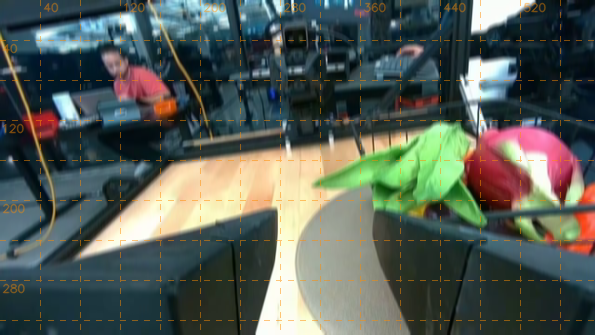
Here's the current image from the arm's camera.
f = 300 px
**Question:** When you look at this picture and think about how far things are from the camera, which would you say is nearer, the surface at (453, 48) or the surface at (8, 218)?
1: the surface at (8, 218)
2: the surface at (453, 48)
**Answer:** 2

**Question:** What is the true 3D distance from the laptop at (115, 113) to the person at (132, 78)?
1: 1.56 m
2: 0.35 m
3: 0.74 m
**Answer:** 2

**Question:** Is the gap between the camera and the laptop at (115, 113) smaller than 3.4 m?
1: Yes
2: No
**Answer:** 1

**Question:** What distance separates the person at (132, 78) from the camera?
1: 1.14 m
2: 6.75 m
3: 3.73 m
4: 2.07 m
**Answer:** 4

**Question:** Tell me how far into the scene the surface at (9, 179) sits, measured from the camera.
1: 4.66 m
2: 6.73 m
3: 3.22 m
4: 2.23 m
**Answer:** 3

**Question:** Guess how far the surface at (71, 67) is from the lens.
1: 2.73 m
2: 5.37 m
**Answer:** 1

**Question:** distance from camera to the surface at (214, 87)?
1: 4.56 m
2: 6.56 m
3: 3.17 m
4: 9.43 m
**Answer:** 3

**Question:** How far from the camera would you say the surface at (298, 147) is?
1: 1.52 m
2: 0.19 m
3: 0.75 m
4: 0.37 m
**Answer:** 3

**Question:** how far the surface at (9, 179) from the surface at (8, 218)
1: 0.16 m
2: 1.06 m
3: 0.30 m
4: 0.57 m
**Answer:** 2

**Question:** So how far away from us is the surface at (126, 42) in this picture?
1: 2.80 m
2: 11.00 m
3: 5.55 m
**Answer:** 1

